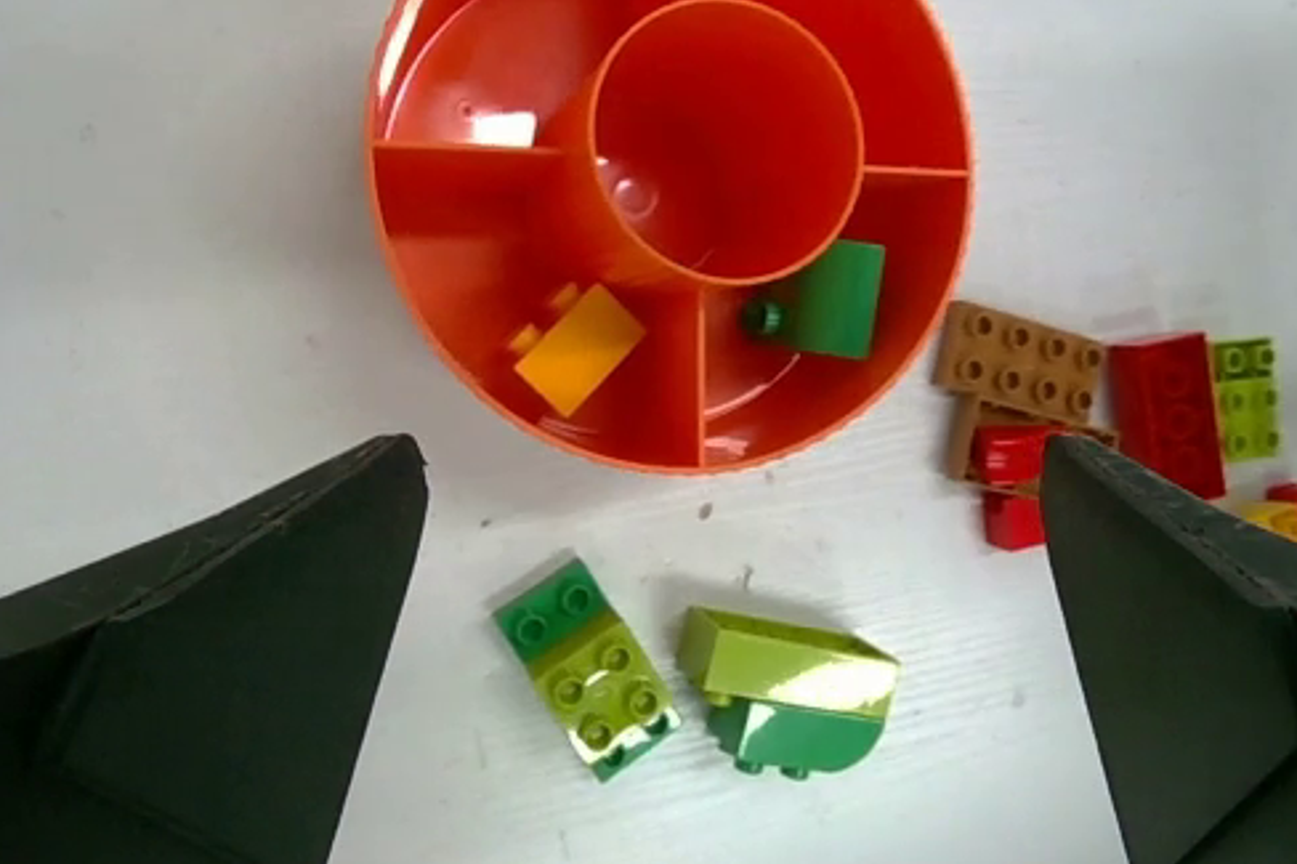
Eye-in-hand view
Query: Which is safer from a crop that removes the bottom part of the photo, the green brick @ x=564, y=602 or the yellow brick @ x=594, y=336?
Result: the yellow brick
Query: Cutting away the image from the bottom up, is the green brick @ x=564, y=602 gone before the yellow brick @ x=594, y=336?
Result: yes
